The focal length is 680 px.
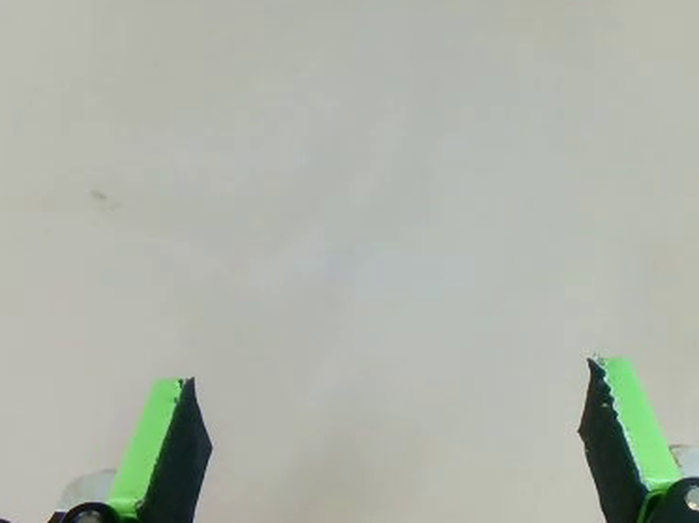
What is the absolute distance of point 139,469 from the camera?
0.11 meters

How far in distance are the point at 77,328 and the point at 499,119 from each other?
29.8 centimetres

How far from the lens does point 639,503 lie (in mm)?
97

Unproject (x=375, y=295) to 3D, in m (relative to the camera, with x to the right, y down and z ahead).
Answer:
(0.016, 0.020, 0.407)

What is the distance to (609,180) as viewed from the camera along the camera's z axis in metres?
0.44

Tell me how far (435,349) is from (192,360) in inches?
5.70

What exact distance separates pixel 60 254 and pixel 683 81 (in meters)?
0.46

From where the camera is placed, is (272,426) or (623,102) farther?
(623,102)

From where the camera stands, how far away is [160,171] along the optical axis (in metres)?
0.40

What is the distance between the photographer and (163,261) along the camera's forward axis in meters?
0.39

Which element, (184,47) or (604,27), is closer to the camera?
(184,47)

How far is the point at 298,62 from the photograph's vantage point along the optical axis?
1.380ft

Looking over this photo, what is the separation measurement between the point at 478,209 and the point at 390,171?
6.1cm

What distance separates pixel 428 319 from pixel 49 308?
227 millimetres

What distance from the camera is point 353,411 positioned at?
1.297 feet

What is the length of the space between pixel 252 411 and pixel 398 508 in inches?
4.13

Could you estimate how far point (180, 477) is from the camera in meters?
0.12

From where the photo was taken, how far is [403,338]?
40.6cm

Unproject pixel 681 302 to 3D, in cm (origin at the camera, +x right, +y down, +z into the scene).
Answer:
(23.3, 3.2, 44.0)

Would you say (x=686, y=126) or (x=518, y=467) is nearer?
(x=518, y=467)

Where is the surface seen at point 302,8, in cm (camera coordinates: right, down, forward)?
(-3.2, -16.6, 42.7)
